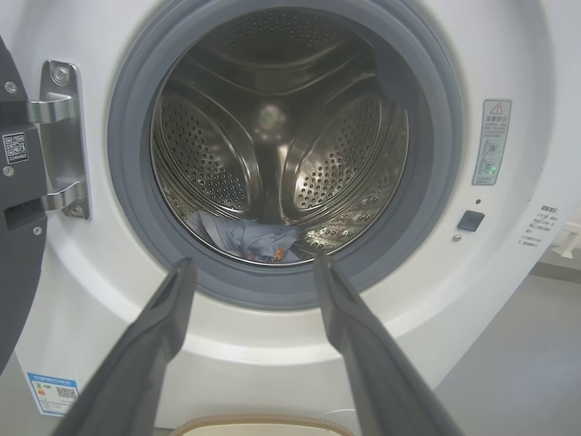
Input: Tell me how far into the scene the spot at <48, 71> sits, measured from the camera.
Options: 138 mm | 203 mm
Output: 203 mm
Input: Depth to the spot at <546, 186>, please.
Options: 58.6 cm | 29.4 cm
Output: 29.4 cm
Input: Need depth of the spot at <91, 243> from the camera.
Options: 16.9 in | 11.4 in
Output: 11.4 in
